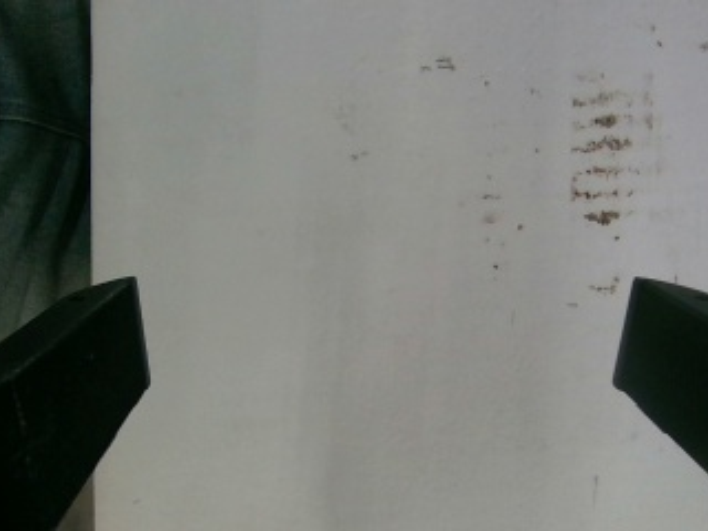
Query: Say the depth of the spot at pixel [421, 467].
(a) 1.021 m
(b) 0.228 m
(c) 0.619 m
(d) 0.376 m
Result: (b)
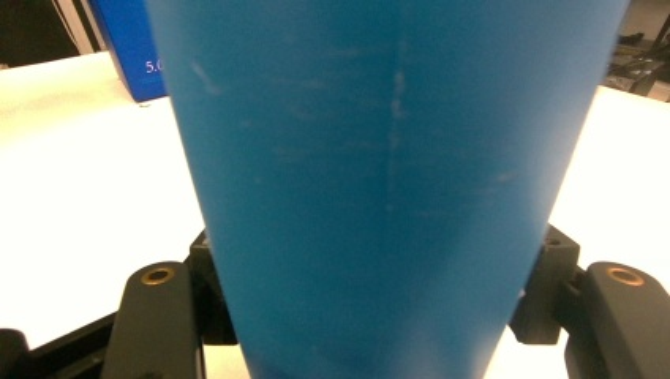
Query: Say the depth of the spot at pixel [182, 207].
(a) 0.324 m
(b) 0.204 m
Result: (b)
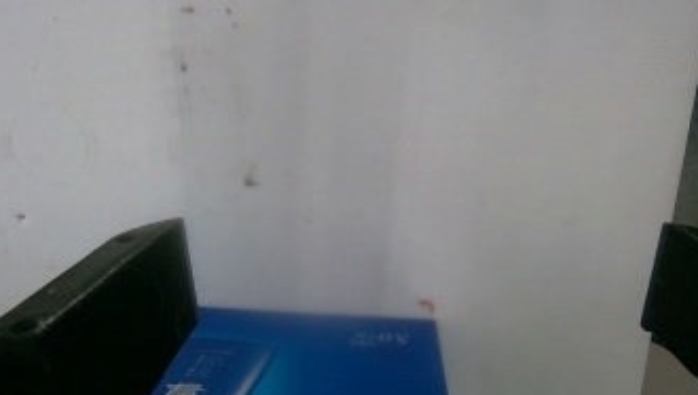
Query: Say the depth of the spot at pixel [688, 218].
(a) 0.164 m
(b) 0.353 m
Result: (b)
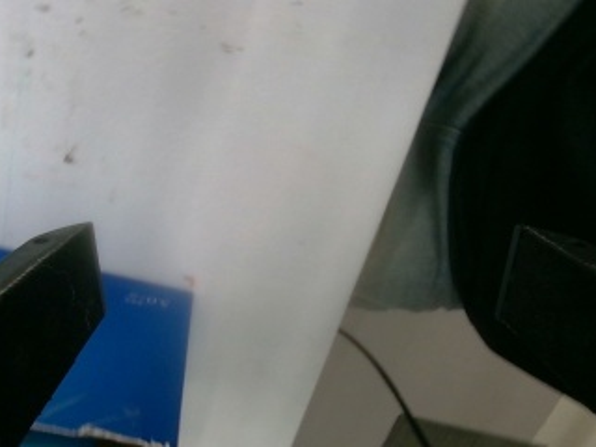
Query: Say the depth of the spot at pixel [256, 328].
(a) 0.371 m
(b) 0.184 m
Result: (a)
